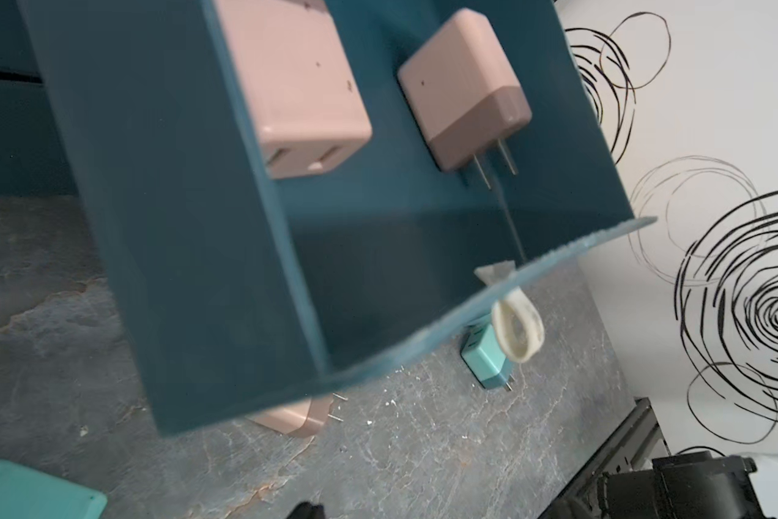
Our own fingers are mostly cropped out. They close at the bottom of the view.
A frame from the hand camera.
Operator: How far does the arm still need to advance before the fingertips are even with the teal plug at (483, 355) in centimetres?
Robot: 24.9 centimeters
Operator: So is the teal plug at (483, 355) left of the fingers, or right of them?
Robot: right
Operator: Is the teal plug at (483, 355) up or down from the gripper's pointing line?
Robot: down
